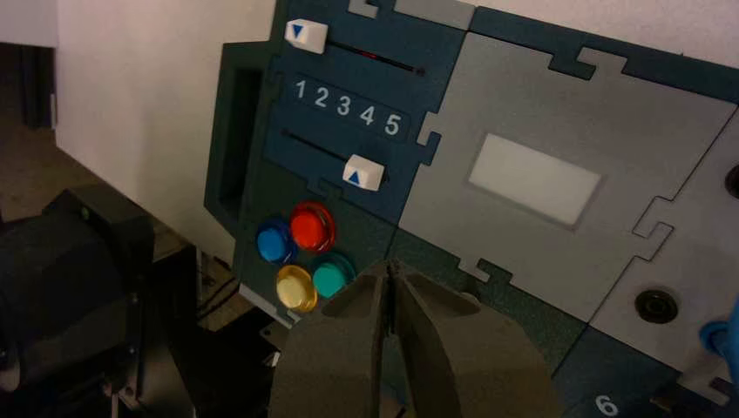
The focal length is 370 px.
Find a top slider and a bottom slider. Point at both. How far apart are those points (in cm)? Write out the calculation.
Top slider: pixel (307, 36), depth: about 18.0 cm
Bottom slider: pixel (362, 172), depth: about 18.3 cm
Gap in the image plane: about 7.2 cm
Depth gap = 18.3 - 18.0 = 0.3 cm
Total distance = sqrt(gap in the image plane^2 + depth gap^2) = sqrt(7.2^2 + 0.3^2) = 7.2 cm
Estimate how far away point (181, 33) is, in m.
0.361
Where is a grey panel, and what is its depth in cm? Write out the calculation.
Position in the image: (559, 183)
Edges: (511, 272), (605, 53)
Size in pixels = sqrt((605 - 511)^2 + (272 - 53)^2) = 238 px
True size: about 9.7 cm
Depth = focal length * true size / size in pixels = 370 * 9.7 / 238 = 15.1 cm
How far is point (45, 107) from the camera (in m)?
0.504
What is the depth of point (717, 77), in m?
0.124
